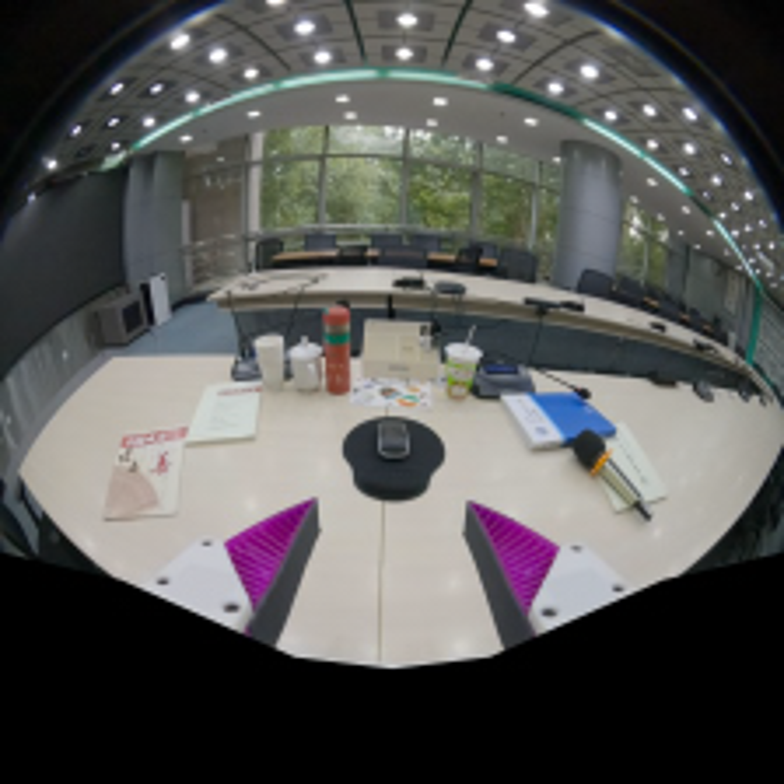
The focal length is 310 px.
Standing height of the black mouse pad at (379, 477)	1.5 centimetres
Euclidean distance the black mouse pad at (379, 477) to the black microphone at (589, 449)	45.4 centimetres
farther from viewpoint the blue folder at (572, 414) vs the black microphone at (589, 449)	the blue folder
